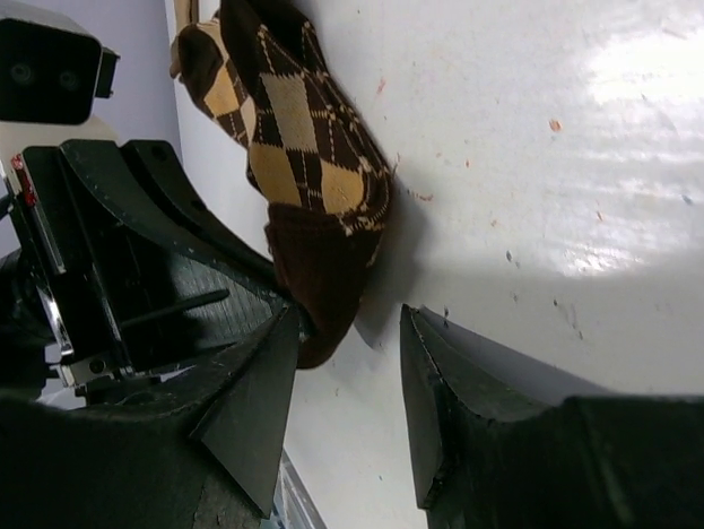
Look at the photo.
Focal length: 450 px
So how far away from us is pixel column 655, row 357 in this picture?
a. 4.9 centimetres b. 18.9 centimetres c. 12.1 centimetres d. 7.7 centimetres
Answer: d
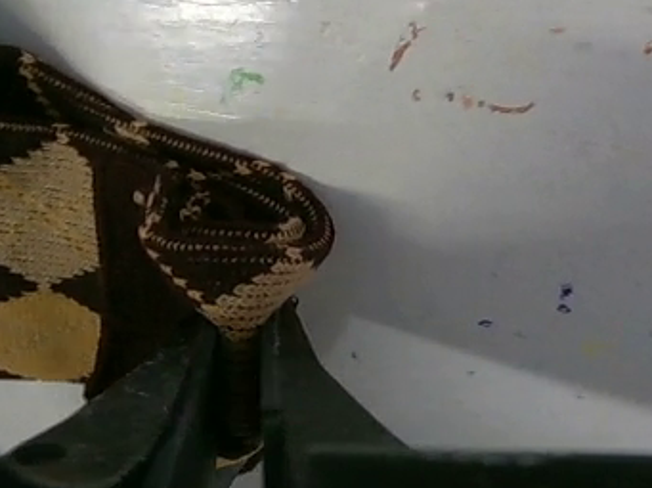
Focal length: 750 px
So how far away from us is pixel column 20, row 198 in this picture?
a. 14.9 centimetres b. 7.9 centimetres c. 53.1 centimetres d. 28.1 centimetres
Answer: a
